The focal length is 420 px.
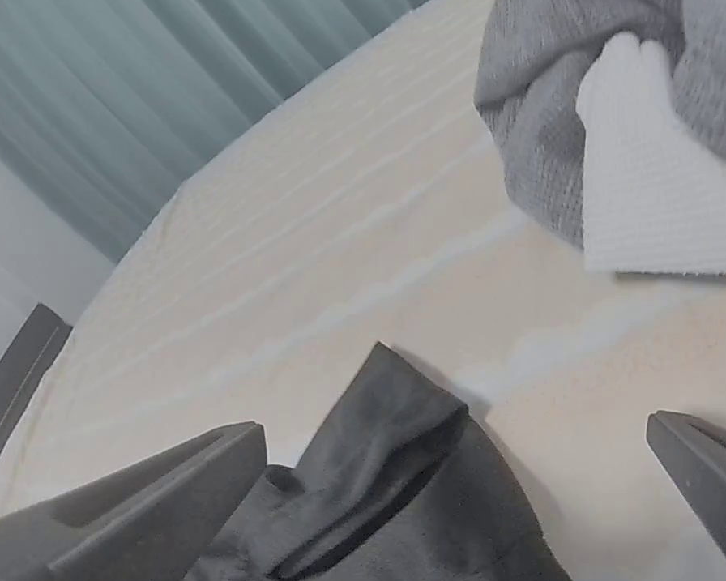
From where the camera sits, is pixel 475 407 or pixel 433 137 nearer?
pixel 475 407

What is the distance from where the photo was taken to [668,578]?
75 millimetres

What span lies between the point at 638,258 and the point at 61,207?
2766 millimetres

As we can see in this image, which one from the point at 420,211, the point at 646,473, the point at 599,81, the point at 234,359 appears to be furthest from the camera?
the point at 234,359

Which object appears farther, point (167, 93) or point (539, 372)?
point (167, 93)

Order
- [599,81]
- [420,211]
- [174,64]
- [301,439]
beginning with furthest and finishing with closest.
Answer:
1. [174,64]
2. [420,211]
3. [301,439]
4. [599,81]

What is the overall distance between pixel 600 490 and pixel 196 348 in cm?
32.6

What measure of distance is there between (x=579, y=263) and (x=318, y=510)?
128 mm

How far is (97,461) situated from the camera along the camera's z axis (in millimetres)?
367

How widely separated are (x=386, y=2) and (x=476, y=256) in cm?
126.1

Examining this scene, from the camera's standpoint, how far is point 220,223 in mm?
583

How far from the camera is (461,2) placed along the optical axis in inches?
22.59

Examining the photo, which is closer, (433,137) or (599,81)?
(599,81)

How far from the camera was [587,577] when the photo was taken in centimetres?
8.9

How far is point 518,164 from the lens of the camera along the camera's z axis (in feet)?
0.547

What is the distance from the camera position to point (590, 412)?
0.375ft

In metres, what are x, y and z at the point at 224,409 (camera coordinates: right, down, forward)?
(-0.087, 0.075, 0.263)

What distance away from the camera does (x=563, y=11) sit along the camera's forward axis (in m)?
0.131

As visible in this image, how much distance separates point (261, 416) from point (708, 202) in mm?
225

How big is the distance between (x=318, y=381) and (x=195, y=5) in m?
1.525

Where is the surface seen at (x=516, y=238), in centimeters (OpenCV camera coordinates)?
(6.8, -2.2, 17.8)

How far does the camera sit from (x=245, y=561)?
144 millimetres

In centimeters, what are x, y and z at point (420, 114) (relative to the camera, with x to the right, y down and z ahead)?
(4.8, -15.3, 34.5)
